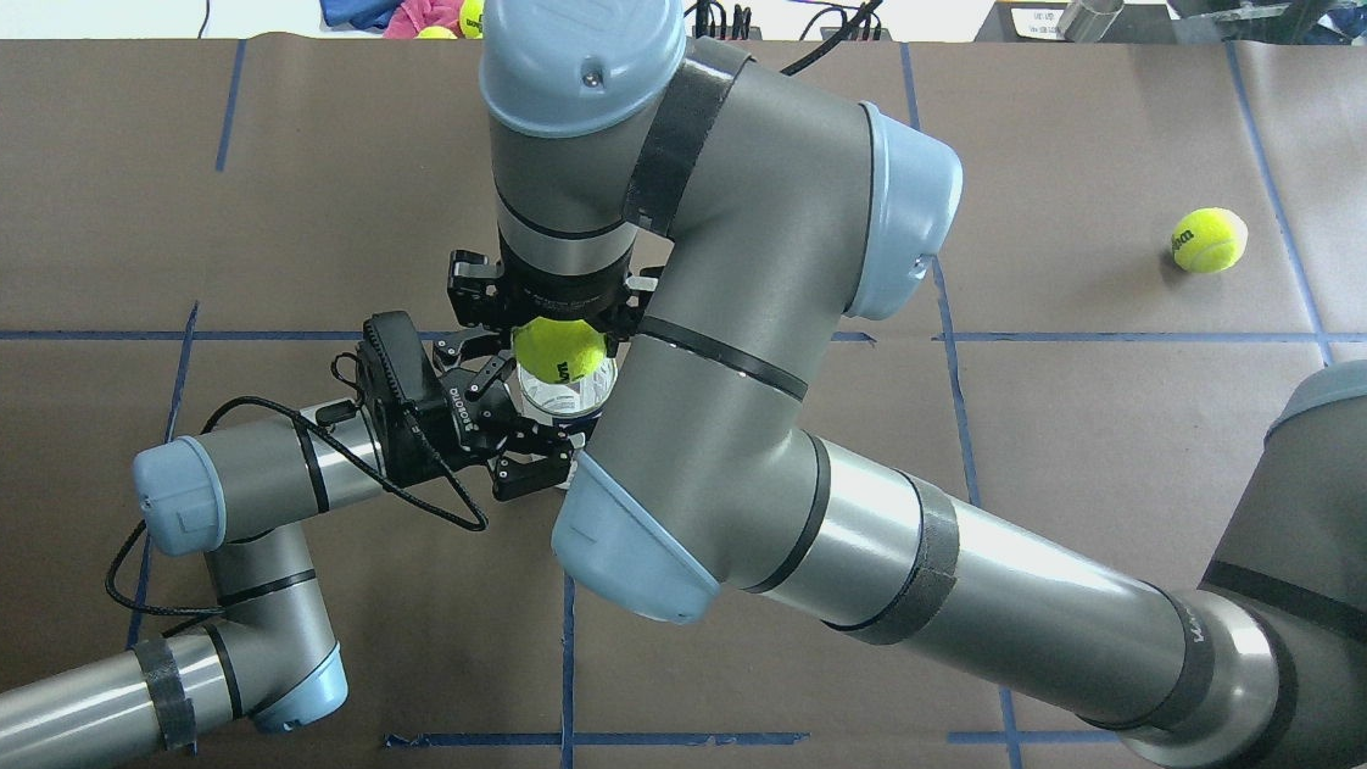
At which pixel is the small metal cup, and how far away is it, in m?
(1080, 20), 1.077 m
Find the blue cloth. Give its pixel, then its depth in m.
(370, 15), 1.173 m
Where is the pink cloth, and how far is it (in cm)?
(427, 14), 115.9 cm
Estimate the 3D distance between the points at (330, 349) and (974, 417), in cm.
66.3
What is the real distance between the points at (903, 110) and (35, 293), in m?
0.99
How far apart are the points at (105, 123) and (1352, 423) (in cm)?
115.8
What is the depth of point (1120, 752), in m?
0.76
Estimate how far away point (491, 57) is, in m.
0.32
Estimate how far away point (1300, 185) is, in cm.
97.5
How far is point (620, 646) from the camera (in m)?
0.79
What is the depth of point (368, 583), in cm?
80.2
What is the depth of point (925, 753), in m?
0.76
